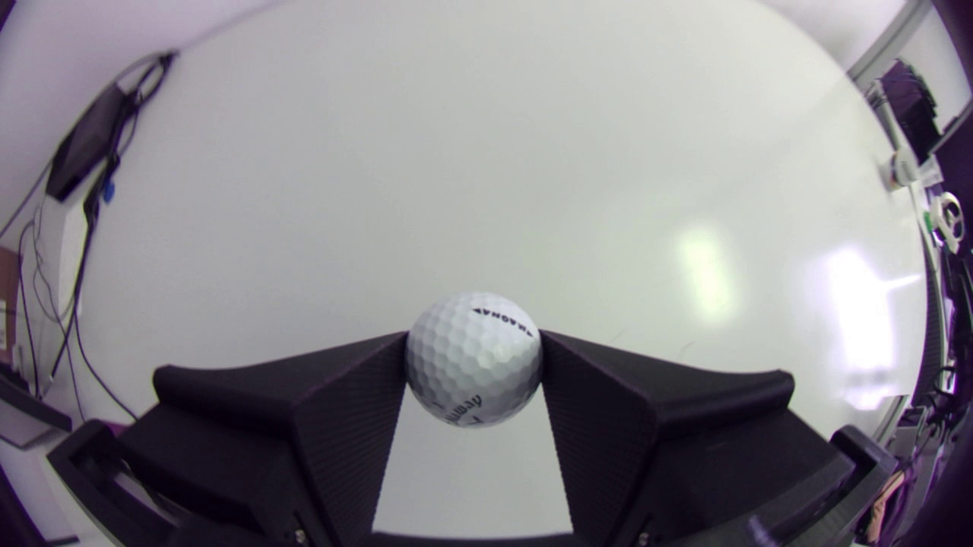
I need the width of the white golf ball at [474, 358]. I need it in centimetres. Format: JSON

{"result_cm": 4.8}

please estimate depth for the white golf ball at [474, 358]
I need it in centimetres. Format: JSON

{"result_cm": 10.7}

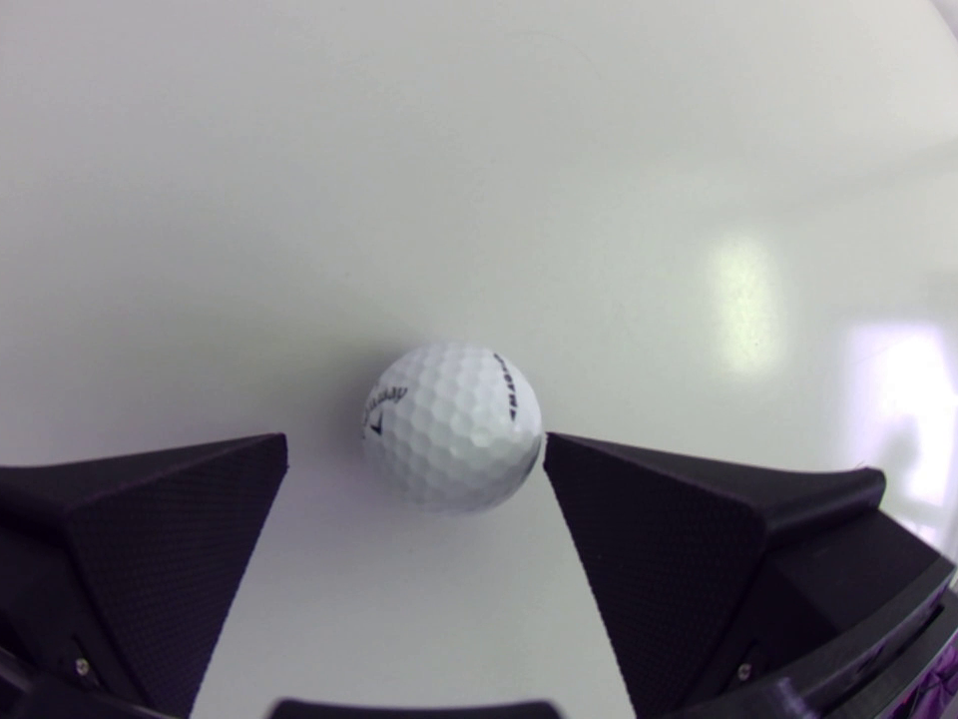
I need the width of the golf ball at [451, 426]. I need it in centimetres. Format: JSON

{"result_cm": 4.1}

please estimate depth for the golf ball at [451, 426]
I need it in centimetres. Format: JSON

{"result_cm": 9.5}

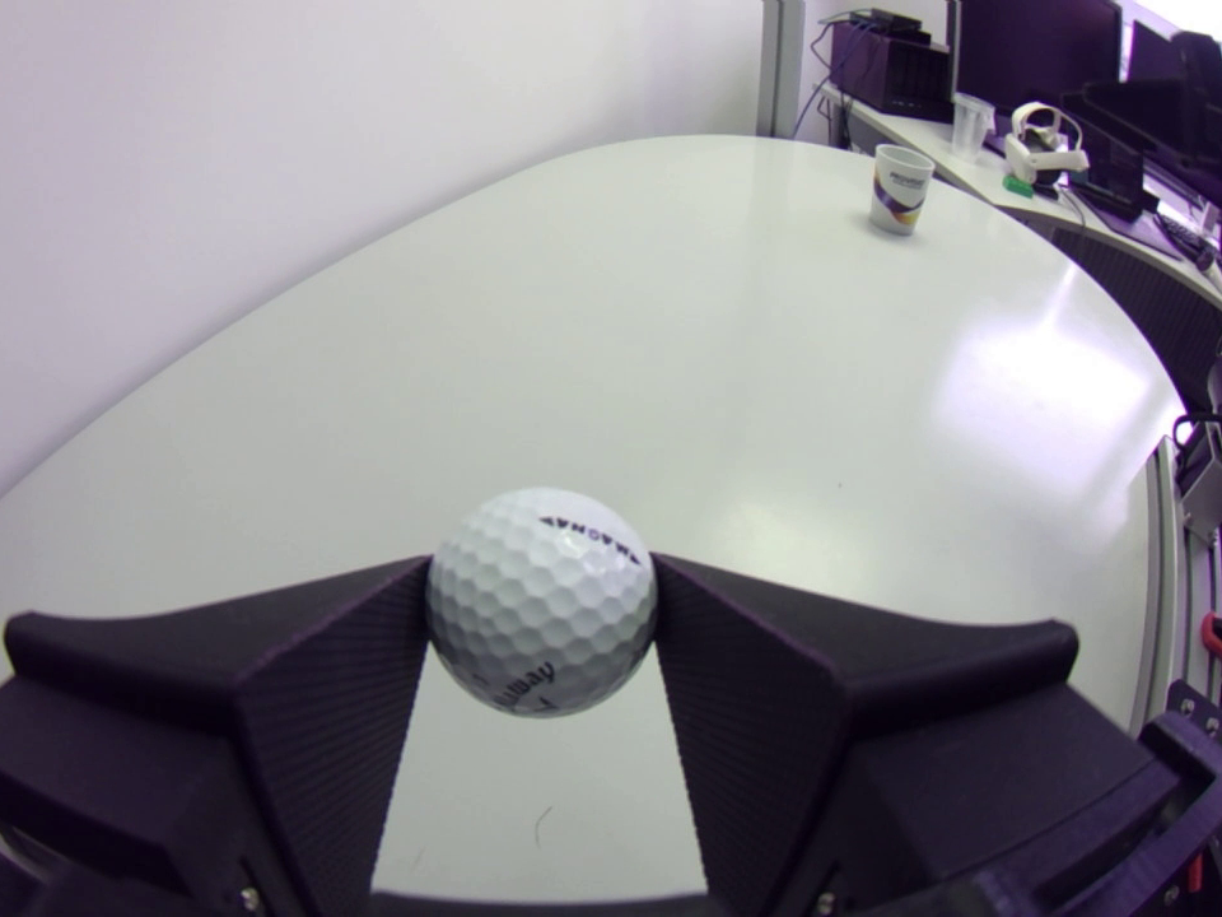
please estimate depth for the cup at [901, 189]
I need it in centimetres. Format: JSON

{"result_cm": 56.8}

